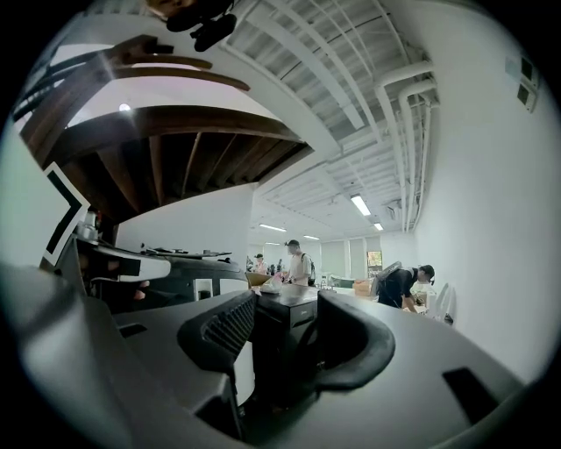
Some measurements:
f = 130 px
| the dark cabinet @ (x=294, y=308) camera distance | 69 cm |
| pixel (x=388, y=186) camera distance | 244 cm |
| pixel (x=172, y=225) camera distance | 146 cm |
